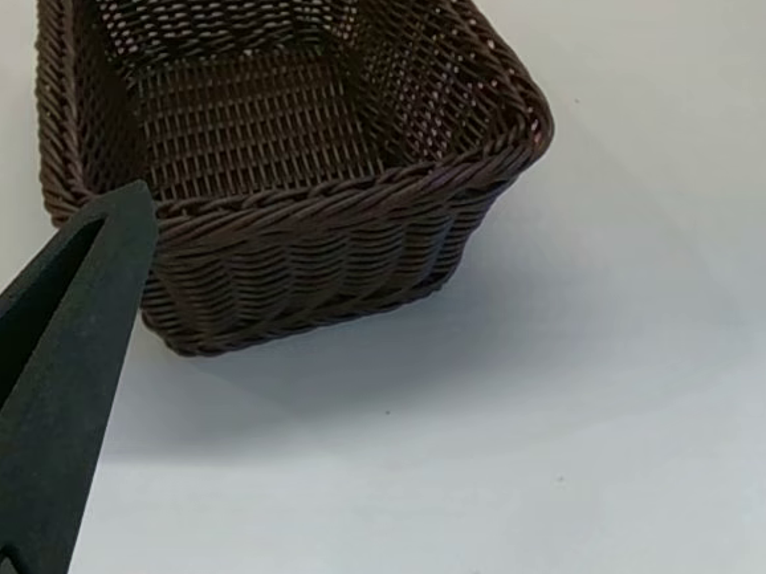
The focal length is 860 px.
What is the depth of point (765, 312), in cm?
38.3
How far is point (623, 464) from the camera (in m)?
0.320
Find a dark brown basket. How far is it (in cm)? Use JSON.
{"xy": [280, 74], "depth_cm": 53.6}
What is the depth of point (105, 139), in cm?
40.0
